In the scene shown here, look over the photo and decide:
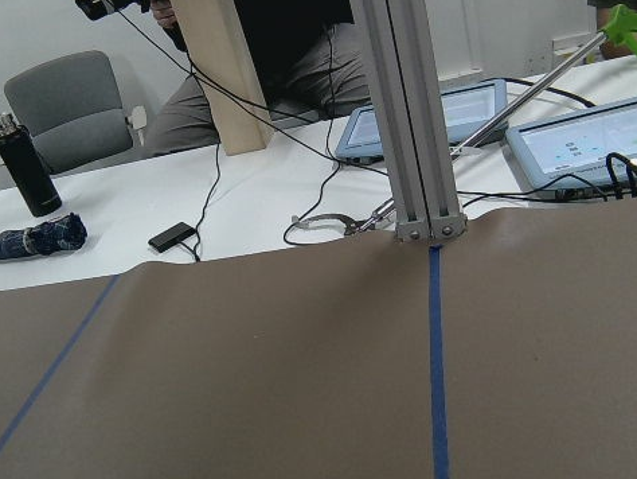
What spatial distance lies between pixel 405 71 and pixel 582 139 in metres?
0.46

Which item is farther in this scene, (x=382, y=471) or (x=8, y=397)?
(x=8, y=397)

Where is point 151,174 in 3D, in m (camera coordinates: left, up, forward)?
(0.380, 0.148, 1.387)

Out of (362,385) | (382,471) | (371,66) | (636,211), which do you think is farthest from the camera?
(636,211)

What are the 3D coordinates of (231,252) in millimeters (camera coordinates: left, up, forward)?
(138, -20, 983)

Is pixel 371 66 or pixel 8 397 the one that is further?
pixel 8 397

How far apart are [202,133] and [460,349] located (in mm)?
1122

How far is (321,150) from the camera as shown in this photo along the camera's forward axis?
1.24 m

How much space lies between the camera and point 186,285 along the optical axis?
71.8 cm

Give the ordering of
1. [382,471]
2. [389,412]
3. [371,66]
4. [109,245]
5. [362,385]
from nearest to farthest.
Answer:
[382,471] → [389,412] → [362,385] → [371,66] → [109,245]

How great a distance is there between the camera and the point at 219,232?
105.3cm

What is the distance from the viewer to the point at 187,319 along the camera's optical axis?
0.66m

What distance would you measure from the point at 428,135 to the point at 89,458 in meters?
0.42

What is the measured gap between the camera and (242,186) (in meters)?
1.19

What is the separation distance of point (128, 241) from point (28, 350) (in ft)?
1.46

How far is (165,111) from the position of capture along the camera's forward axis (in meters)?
1.61

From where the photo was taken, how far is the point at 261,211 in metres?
1.08

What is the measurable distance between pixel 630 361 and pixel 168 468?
14.06 inches

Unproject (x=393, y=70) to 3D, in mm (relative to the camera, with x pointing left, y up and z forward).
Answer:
(-67, 154, 571)

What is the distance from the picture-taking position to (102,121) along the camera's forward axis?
2507mm

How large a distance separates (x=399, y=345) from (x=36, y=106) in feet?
7.97

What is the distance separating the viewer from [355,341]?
55.9cm

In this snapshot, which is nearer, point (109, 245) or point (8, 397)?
point (8, 397)
